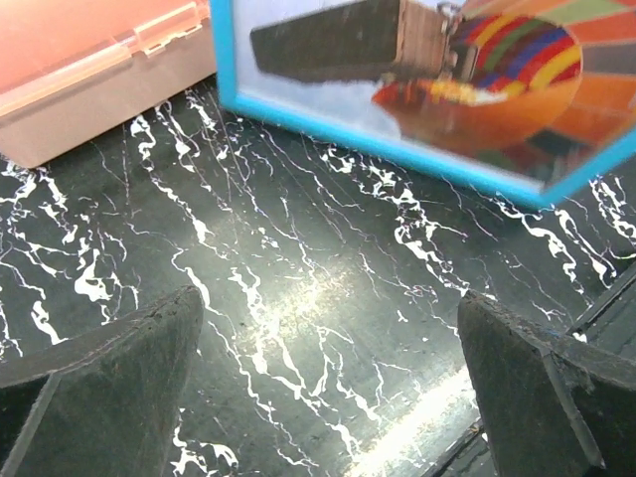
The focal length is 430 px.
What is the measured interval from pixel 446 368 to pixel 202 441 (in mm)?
257

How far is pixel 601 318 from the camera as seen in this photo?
0.498 m

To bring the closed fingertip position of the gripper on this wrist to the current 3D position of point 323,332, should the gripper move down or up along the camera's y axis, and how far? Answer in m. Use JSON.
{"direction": "down", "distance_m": 0.081}

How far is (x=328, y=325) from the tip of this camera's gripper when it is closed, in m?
0.319

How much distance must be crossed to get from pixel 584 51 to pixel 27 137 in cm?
52.4

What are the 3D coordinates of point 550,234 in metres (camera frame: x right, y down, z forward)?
(0.294, -0.006, 0.531)

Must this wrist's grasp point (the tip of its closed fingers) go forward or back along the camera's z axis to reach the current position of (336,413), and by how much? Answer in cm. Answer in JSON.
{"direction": "forward", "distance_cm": 28.0}

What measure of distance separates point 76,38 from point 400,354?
43.7cm

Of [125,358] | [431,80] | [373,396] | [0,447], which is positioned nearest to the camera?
[0,447]

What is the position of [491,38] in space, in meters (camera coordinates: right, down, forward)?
(0.145, -0.168, 0.353)

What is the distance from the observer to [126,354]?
0.097 meters

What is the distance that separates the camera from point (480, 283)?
19.52 inches

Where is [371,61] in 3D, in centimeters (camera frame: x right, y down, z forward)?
(5.1, -16.9, 40.7)

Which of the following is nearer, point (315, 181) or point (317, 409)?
point (317, 409)

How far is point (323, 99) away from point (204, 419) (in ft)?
1.149

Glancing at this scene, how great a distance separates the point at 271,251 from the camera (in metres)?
0.486

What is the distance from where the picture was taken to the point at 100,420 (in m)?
0.087

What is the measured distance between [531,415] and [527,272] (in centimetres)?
46.5

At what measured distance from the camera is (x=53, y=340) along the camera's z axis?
1.408 feet

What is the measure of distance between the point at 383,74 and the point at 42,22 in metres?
0.300

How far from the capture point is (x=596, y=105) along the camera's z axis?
378 millimetres

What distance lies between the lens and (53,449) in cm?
7.2

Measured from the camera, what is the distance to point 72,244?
0.466m

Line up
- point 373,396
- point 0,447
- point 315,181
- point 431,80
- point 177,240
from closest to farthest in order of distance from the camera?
point 0,447 < point 431,80 < point 373,396 < point 177,240 < point 315,181

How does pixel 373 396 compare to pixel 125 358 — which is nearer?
pixel 125 358

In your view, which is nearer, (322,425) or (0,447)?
(0,447)

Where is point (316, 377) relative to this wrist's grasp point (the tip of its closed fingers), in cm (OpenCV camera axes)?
(-0.5, 12.3, 29.1)
